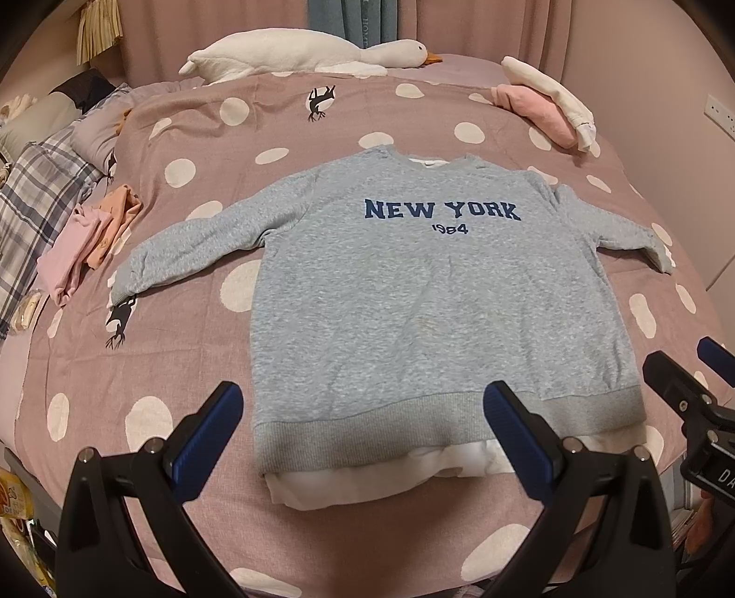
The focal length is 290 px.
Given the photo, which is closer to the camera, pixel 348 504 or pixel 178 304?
pixel 348 504

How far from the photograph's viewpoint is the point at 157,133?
43.2 centimetres

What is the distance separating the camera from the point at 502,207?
351 millimetres

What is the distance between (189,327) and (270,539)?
0.217 metres

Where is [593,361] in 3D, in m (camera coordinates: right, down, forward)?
(0.229, 0.062, 0.221)

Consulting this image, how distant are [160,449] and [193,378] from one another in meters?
0.193

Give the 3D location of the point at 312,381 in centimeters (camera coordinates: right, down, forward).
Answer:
(-4.2, 6.3, 21.3)

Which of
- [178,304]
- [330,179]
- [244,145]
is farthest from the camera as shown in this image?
[244,145]

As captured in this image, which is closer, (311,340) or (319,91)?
(311,340)

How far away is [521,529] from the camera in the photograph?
0.479 ft

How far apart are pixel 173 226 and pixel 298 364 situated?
29.7cm

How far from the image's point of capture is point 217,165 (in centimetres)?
46.7

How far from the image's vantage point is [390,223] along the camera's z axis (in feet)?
1.082

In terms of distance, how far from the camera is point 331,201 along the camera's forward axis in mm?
355

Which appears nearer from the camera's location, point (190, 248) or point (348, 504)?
point (348, 504)

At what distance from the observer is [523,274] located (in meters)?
0.279

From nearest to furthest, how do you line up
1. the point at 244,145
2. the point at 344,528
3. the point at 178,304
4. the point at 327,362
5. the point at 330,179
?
the point at 344,528
the point at 327,362
the point at 178,304
the point at 330,179
the point at 244,145

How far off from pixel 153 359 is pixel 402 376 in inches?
9.79

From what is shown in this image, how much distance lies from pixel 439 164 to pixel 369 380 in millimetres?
387

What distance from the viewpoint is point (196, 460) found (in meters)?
0.067

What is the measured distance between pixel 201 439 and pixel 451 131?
2.077 ft

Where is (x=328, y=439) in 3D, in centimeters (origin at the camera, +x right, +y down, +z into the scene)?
(-2.7, 9.8, 18.2)

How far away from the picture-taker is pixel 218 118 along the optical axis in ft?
1.553
